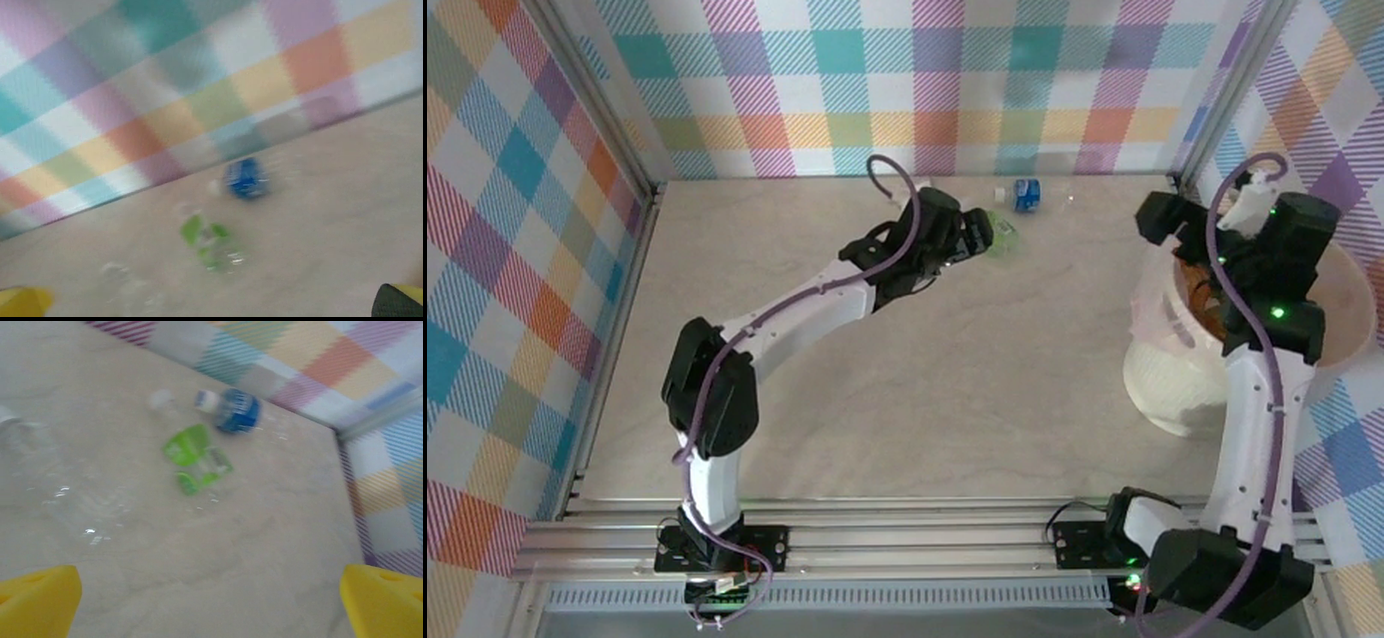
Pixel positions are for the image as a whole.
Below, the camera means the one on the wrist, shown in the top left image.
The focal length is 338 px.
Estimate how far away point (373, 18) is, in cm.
46.6
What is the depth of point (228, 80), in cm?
54.4
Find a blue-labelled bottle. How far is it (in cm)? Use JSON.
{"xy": [244, 178], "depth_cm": 53.7}
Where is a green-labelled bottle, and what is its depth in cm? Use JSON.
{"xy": [210, 240], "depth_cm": 49.6}
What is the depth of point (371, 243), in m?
0.437
